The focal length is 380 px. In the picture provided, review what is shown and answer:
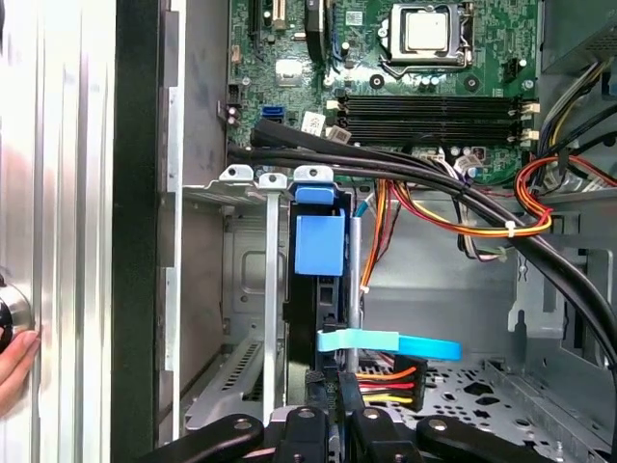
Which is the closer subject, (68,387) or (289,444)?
(289,444)

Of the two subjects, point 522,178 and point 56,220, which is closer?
point 522,178

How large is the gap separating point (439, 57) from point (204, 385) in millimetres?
294

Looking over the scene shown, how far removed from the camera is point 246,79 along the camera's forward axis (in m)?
0.306

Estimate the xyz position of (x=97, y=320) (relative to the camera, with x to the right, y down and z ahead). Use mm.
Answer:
(-189, 75, 338)

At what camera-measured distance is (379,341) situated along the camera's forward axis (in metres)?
0.167

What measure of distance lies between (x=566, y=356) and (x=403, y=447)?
226 mm

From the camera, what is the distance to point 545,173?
27.8cm

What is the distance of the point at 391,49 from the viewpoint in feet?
0.975

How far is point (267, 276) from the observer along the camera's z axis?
0.567 feet

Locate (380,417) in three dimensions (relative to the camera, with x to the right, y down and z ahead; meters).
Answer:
(0.021, 0.052, 0.109)

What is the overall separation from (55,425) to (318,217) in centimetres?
34.3

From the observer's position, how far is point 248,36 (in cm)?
30.5

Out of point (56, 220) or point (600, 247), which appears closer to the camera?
point (600, 247)

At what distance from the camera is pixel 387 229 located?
12.57 inches

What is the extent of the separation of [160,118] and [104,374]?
0.923ft

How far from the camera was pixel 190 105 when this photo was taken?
22.5cm

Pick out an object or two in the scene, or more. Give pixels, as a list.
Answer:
- light-blue data cable [386,343]
